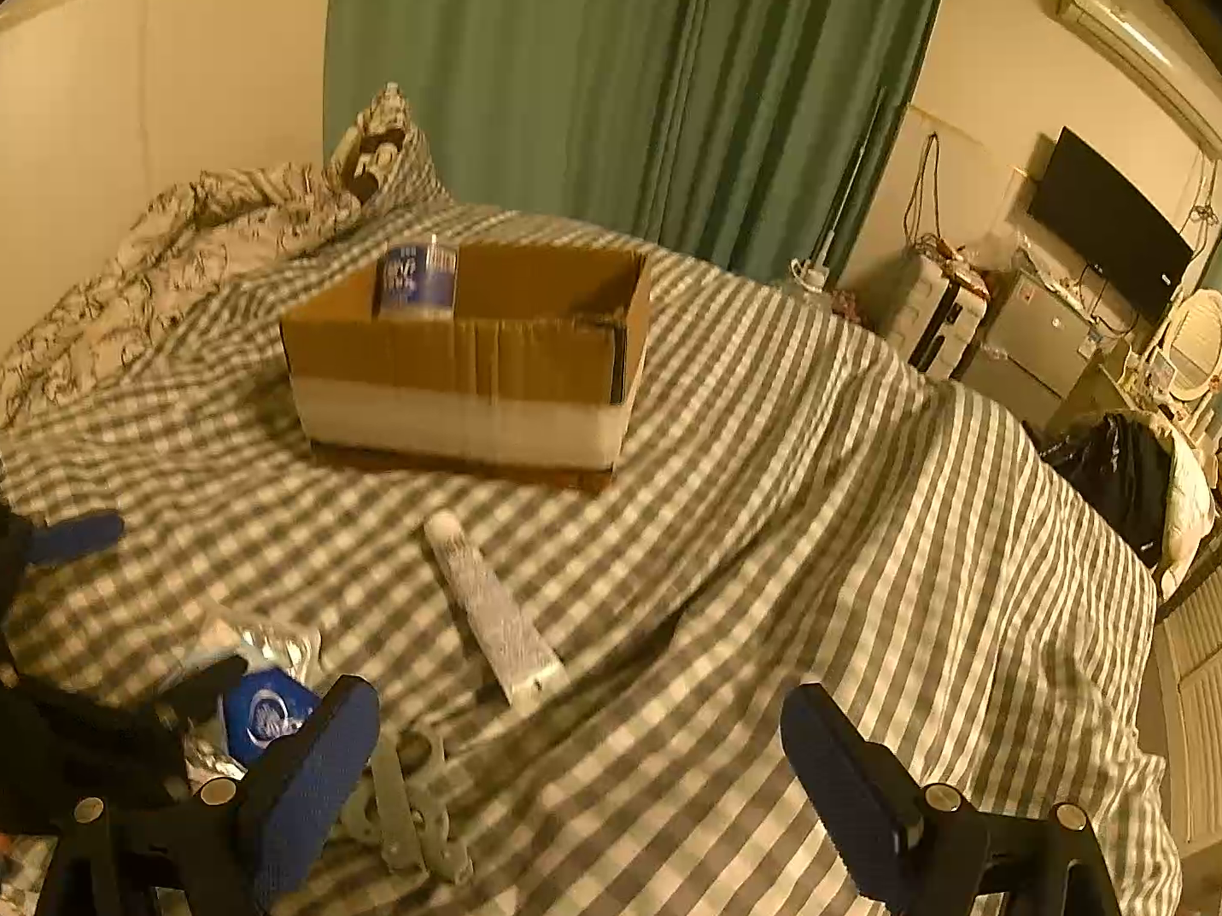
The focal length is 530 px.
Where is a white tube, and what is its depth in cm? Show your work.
Position in the image: (494, 609)
Edge pixels: (462, 623), (510, 591)
Apparent size = sqrt((510 - 462)^2 + (623 - 591)^2) = 58 px
Physical size: about 3.0 cm
Depth = focal length * physical size / apparent size = 530 * 3.0 / 58 = 27.4 cm
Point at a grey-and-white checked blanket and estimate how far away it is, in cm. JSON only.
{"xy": [754, 510], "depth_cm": 34.2}
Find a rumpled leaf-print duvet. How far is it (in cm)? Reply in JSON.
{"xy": [182, 263], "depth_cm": 43.9}
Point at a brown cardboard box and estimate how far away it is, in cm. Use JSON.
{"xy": [464, 365], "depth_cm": 27.0}
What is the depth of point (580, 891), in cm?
14.9
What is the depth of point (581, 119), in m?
1.260
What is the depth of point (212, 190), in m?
0.446
